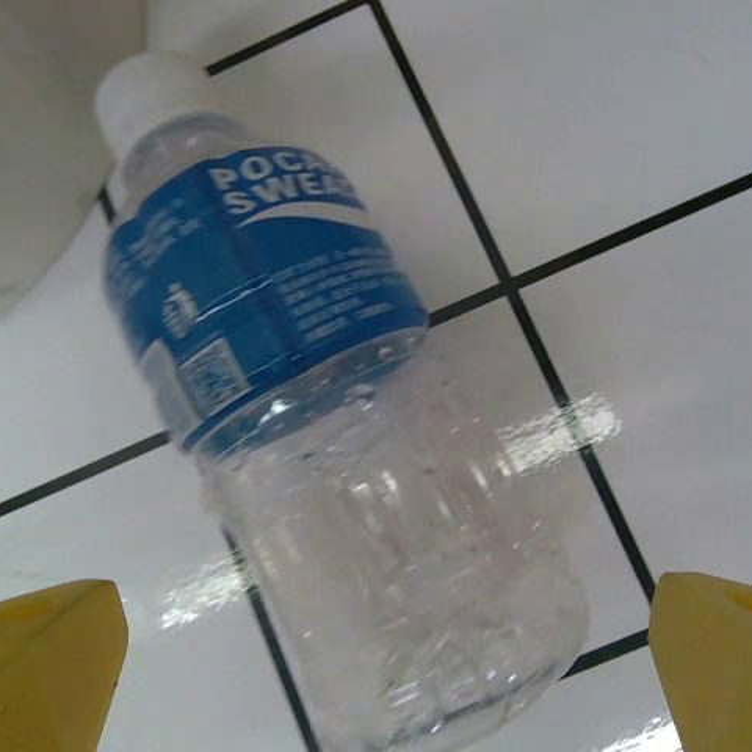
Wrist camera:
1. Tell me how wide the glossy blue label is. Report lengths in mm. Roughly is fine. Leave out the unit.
56
